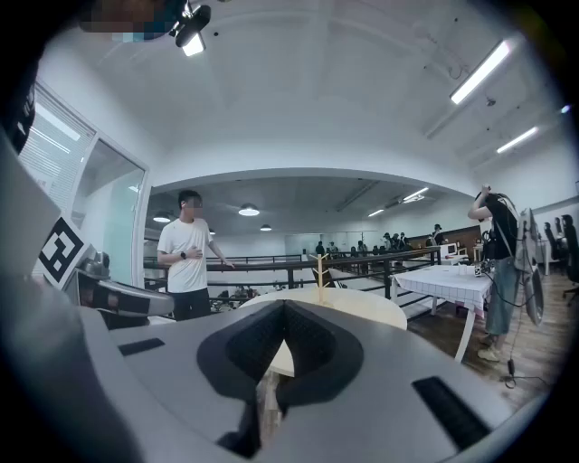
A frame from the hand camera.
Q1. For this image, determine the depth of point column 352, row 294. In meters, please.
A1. Approx. 0.95 metres.

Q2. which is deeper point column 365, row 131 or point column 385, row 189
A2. Point column 385, row 189.

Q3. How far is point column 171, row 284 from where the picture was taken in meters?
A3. Approx. 0.97 metres.

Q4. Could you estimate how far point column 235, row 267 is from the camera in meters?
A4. Approx. 1.42 metres.

